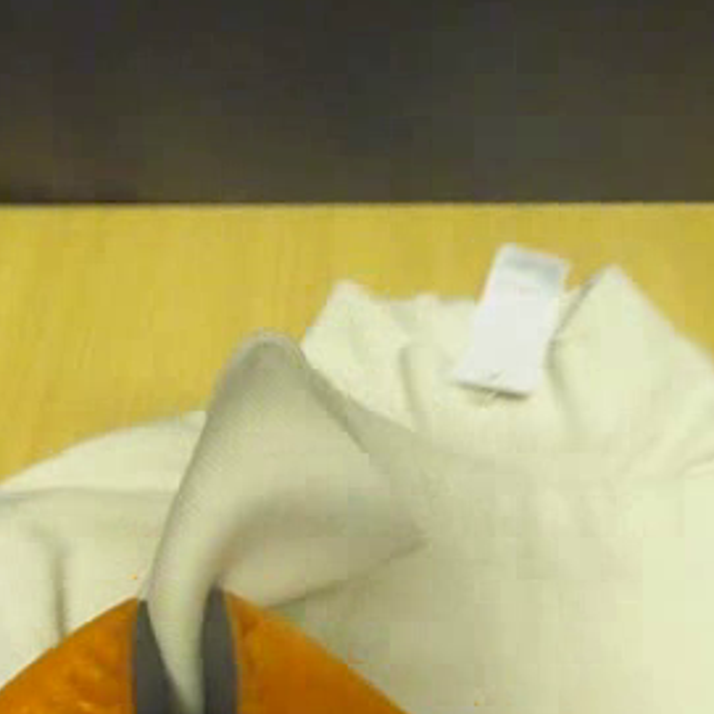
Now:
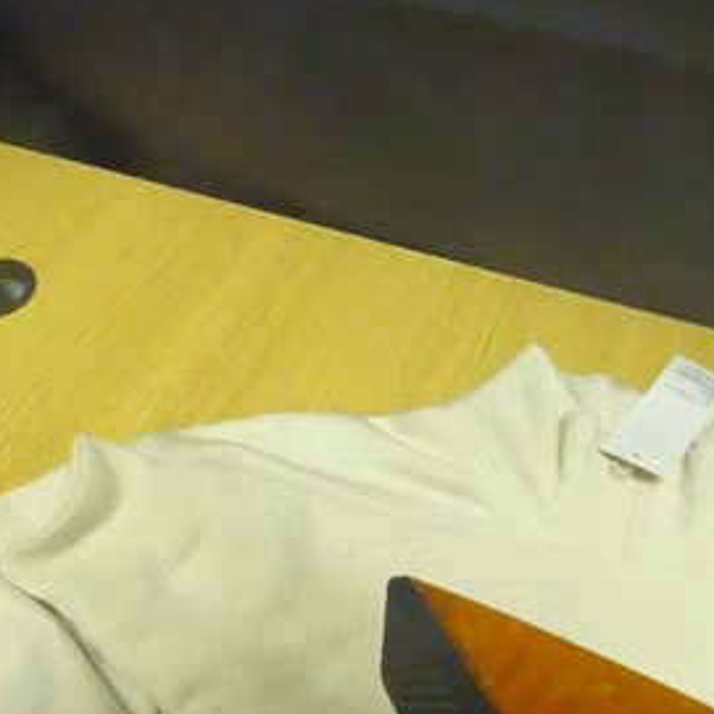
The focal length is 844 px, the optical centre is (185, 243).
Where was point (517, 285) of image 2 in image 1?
[302, 215]
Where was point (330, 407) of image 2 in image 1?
[146, 412]
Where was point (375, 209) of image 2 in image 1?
[123, 177]
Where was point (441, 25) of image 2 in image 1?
out of view
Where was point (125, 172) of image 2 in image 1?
out of view
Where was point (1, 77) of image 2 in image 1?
out of view
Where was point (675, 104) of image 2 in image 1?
out of view
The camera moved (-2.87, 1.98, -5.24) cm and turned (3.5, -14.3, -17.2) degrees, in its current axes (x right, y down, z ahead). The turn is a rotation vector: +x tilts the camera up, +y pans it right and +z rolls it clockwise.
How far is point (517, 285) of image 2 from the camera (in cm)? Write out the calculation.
In image 1: (302, 215)
Lens distortion: too large to triangulate
Depth by eye ≈ 48.3 cm
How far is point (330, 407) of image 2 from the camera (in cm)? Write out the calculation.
In image 1: (146, 412)
Lens distortion: too large to triangulate
Depth by eye ≈ 41.9 cm
